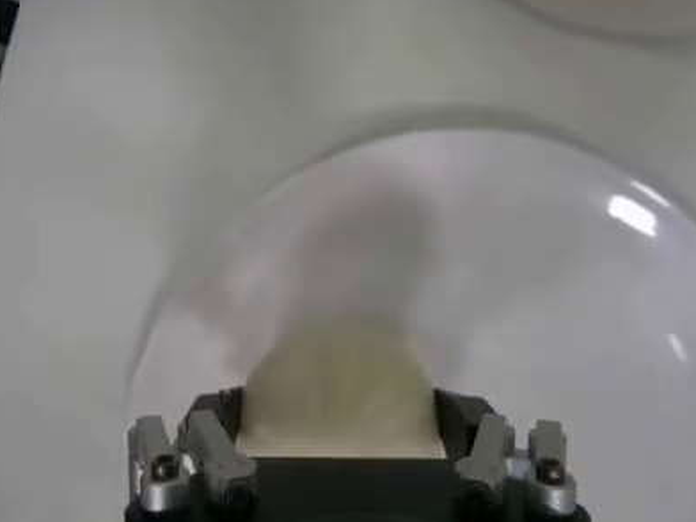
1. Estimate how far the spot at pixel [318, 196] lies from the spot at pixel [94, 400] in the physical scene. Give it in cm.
14.2 cm
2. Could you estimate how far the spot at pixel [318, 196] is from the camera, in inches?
10.8 in
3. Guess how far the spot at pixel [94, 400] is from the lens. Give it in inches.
10.4 in
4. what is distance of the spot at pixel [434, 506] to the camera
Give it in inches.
5.6 in
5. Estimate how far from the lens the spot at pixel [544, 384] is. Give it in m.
0.288 m
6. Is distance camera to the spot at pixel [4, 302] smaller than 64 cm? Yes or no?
yes
